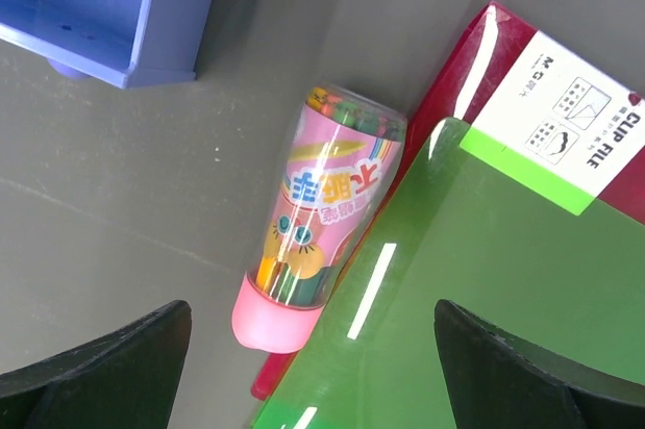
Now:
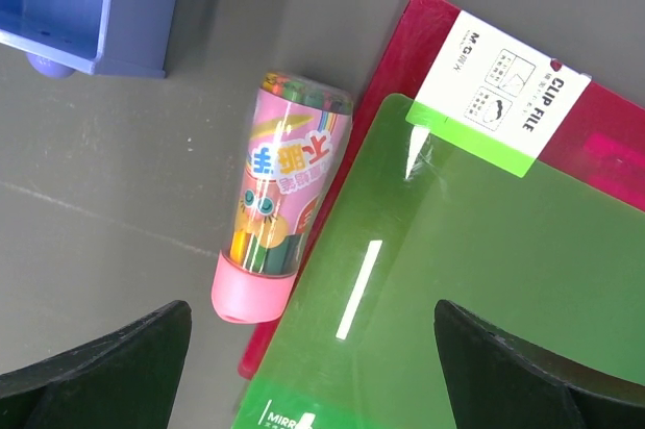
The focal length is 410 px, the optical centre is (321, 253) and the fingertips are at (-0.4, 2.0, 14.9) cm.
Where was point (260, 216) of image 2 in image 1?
[295, 246]
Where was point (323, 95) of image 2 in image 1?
[379, 120]
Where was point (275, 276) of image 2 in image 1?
[303, 308]
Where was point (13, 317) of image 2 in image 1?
[12, 320]
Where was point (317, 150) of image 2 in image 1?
[365, 179]
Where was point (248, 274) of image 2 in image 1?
[274, 303]
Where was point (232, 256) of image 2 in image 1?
[259, 283]
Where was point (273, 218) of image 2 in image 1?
[310, 248]
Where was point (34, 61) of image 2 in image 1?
[56, 65]
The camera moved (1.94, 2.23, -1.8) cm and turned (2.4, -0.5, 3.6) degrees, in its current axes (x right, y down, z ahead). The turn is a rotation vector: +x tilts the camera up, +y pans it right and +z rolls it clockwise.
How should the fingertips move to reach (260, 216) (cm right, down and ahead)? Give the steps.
In image 1: (295, 246)
Lens distortion: small
Corrected for the turn = (295, 246) rotated by (-2.4, 0.5, -3.6) degrees = (299, 265)
Shift in y = 265 - 216 = 49 px
Pixels from centre = 265 - 253 = 12 px
Depth = (focal length · move down - pixels from centre · move ahead) / shift = (410 · 2.23 - 12 · (-1.8)) / 49 = (914.3 - (-21.6)) / 49 = 935.9 / 49 = 19.1 cm
Right of the camera = (x - centre x) · depth / focal length = (260 - 321) · 19.1 / 410 = -2.8 cm
Down from the camera = (y - centre y) · depth / focal length = (216 - 253) · 19.1 / 410 = -1.7 cm
Offset = (right, down, depth) - fingertips = (-2.8, -1.7, 19.1) - (-0.4, 2.0, 14.9) = (-2.4, -3.7, 4.2) cm
Between the fingers? no
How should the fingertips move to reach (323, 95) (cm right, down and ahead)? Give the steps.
In image 1: (379, 120)
Lens distortion: small
Corrected for the turn = (379, 120) rotated by (-2.4, 0.5, -3.6) degrees = (374, 135)
Shift in x = 374 - 323 = 51 px
Pixels from centre = 374 - 321 = 53 px
Depth = (focal length · move right - pixels from centre · move ahead) / shift = (410 · 1.94 - 53 · (-1.8)) / 51 = (795.4 - (-95.4)) / 51 = 890.8 / 51 = 17.5 cm
Right of the camera = (x - centre x) · depth / focal length = (323 - 321) · 17.5 / 410 = 0.1 cm
Down from the camera = (y - centre y) · depth / focal length = (95 - 253) · 17.5 / 410 = -6.7 cm
Offset = (right, down, depth) - fingertips = (0.1, -6.7, 17.5) - (-0.4, 2.0, 14.9) = (0.5, -8.7, 2.6) cm
Between the fingers? no
